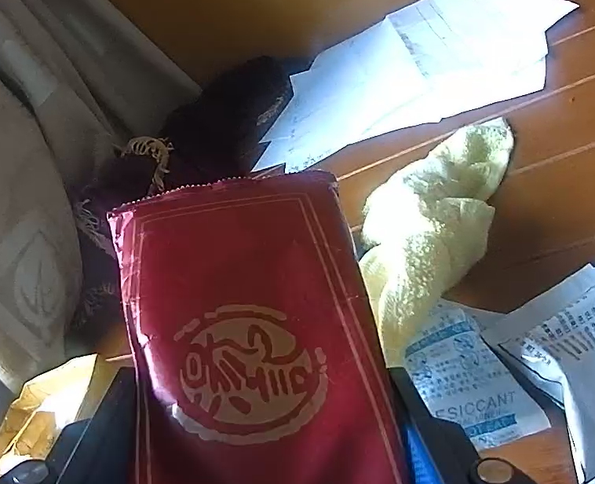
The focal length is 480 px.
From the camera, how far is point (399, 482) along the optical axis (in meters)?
0.093

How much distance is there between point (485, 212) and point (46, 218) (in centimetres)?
41.9

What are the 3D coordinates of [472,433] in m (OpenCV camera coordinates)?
(0.059, 0.063, 0.145)

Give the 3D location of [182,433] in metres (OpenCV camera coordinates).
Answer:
(-0.025, 0.042, 0.098)

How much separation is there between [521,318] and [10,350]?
16.77 inches

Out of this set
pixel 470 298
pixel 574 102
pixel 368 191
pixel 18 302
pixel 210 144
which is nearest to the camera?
pixel 470 298

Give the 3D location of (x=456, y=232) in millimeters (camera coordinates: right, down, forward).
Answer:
(65, -4, 191)

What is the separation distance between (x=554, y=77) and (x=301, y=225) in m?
0.255

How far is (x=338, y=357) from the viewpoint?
110 millimetres

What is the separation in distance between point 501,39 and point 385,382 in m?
0.346

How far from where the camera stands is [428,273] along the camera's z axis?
0.567 feet

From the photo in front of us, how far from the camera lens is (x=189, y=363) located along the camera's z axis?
10.6cm

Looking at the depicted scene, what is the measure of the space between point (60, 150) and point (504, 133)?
452mm

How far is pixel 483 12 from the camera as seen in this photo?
39.7 centimetres

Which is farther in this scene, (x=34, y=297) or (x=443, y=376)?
(x=34, y=297)

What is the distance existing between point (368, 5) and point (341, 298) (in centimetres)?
52.6

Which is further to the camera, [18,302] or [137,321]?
[18,302]

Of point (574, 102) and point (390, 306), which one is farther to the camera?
point (574, 102)

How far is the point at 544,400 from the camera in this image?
0.154 m

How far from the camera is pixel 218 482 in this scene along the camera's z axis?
0.093m

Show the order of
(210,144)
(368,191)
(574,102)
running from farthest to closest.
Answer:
1. (210,144)
2. (368,191)
3. (574,102)

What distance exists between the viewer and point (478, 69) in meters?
0.342

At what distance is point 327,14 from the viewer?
0.562 m
